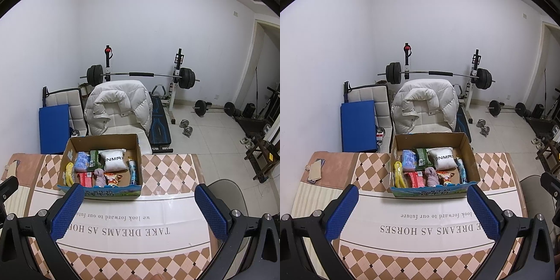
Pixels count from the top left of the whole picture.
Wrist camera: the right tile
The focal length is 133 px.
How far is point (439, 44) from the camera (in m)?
1.447
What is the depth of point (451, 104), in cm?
103.0
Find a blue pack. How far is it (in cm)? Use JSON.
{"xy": [408, 160], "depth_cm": 55.1}
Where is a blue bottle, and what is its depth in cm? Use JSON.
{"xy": [462, 172], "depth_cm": 52.3}
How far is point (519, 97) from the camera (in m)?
1.905
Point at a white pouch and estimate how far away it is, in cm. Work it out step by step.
Position in the image: (443, 160)
Endpoints: (440, 147), (443, 170)
Size in the image = √((443 - 440)² + (170 - 147)²) = 23 px
Physical size ≈ 9.7 cm
Depth = focal length · physical size / size in the image = 133 · 9.7 / 23 = 56.1 cm
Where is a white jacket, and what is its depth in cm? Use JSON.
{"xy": [433, 102], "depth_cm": 102.6}
